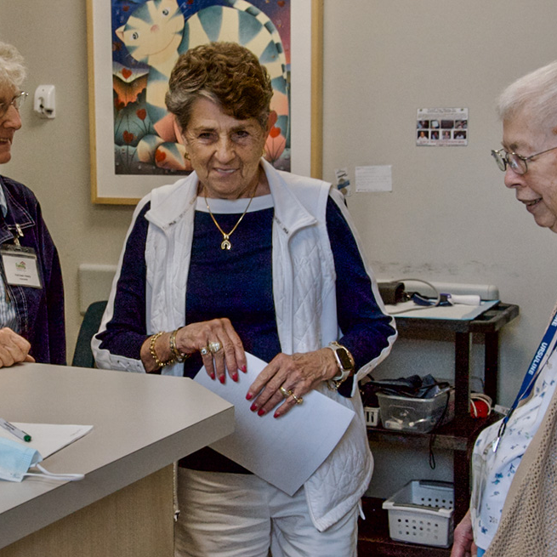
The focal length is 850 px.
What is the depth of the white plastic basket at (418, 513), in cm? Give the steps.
Opposite edges: (382, 507), (453, 507)
Real span ≈ 27.0 cm
Span in pixels = 453 − 382 = 71 px
Distance from the camera = focal length × real span / span in pixels = 850 × 27.0 / 71 = 323.2 cm
